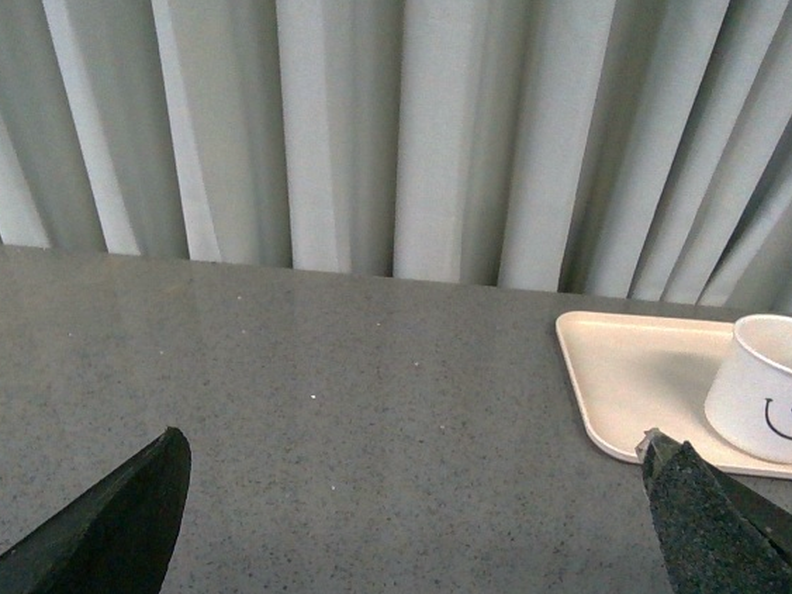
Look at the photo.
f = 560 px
Input: What's the lateral misalignment of the mug located at [768, 386] relative to the jaws in cm?
Output: right by 28.7 cm
Input: What's the approach distance from the fingertips to the mug located at [768, 386] in cm?
Output: ~25.1 cm
